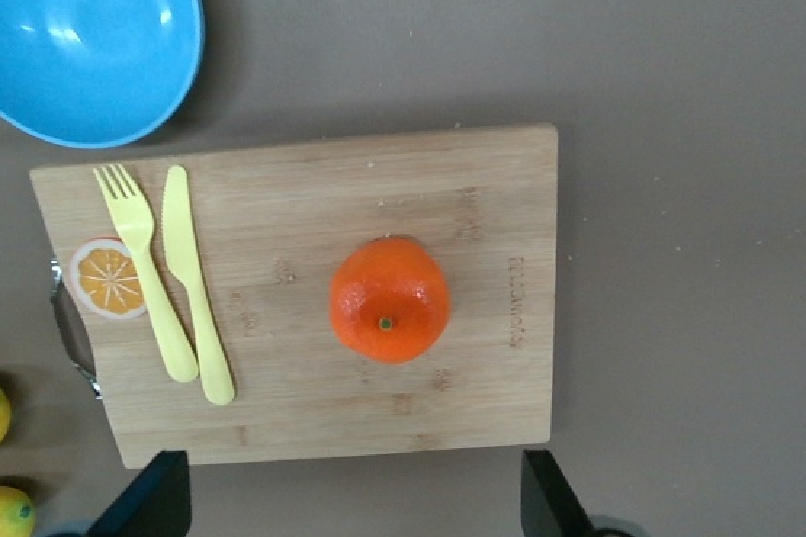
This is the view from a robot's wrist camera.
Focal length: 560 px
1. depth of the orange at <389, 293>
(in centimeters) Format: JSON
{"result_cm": 32.1}
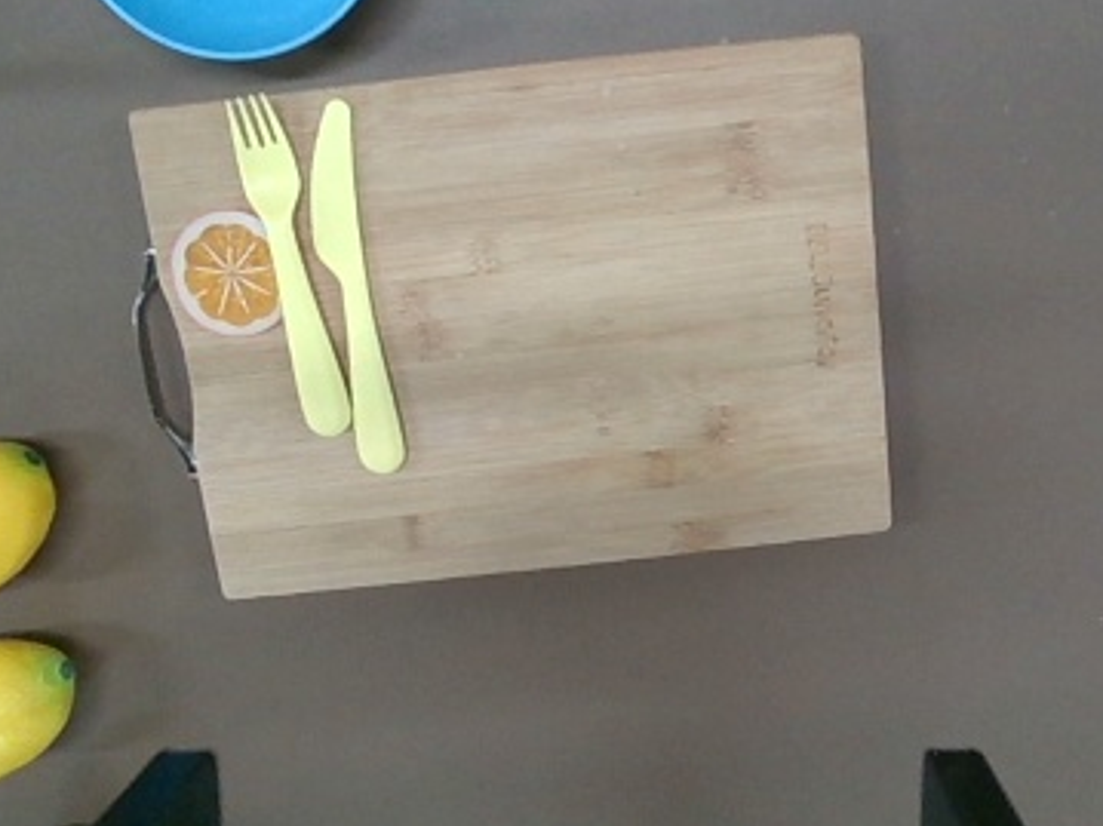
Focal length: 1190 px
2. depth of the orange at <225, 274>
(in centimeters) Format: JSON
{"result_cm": 54.0}
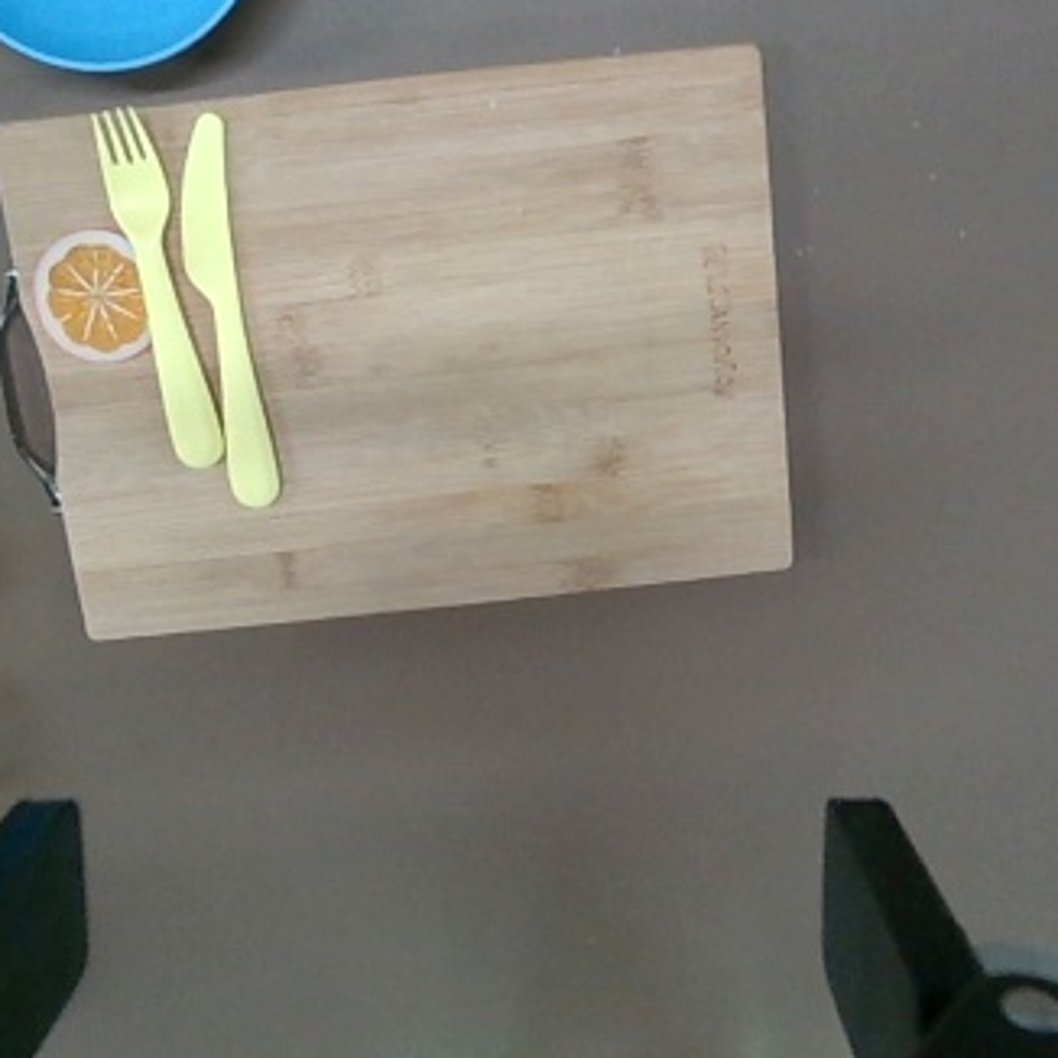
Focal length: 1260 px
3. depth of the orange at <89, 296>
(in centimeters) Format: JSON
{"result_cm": 54.1}
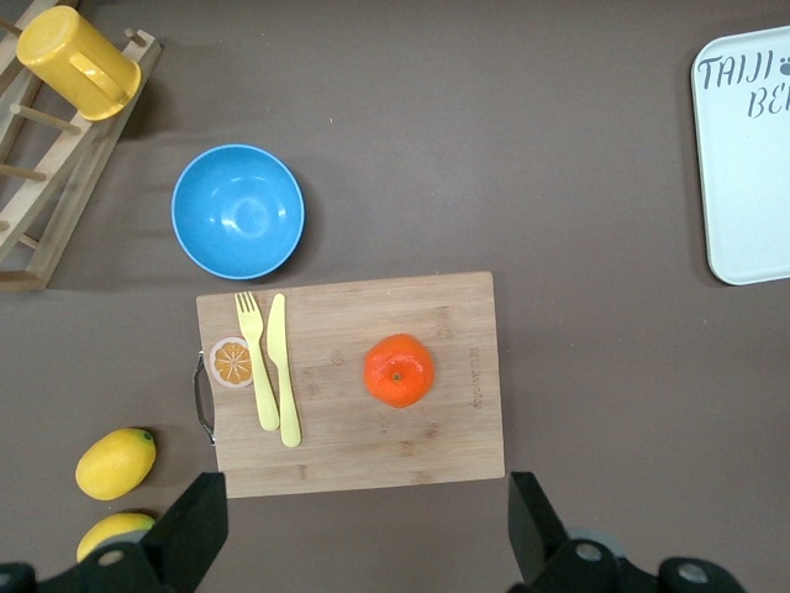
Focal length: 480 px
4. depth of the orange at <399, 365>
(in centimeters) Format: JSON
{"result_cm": 47.8}
